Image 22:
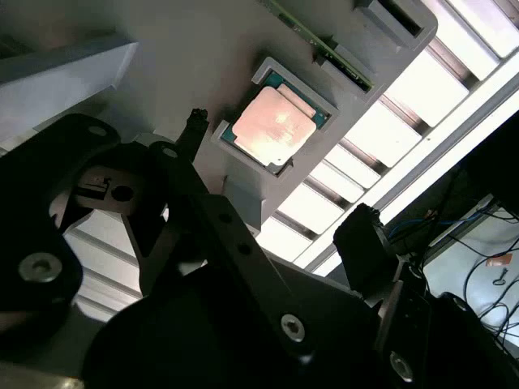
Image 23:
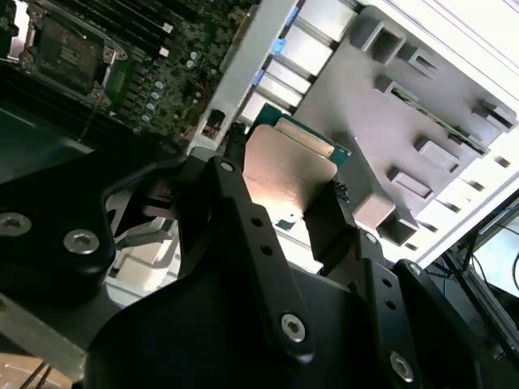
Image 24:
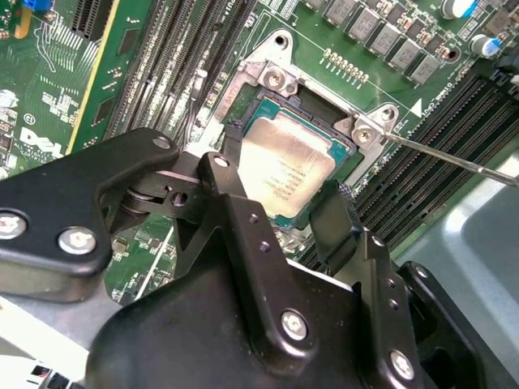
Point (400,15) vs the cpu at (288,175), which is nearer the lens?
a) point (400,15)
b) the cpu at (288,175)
a
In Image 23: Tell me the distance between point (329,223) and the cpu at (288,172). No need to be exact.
3cm
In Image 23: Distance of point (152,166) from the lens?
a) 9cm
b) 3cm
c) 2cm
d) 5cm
a
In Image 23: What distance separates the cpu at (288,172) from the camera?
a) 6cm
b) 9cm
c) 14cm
c
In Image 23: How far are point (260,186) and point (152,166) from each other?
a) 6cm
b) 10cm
a
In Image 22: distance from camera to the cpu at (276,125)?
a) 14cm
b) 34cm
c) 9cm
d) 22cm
d
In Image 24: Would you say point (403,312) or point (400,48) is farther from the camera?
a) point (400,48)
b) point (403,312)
a
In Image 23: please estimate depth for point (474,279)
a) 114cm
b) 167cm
a
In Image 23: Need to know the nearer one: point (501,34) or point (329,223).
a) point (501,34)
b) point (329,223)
b
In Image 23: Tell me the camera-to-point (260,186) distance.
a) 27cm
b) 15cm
b
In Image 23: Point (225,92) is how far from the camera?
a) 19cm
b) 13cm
a
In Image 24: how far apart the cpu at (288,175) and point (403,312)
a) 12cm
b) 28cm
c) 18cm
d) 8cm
d
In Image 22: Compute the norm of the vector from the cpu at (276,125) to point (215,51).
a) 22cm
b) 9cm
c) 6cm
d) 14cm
c
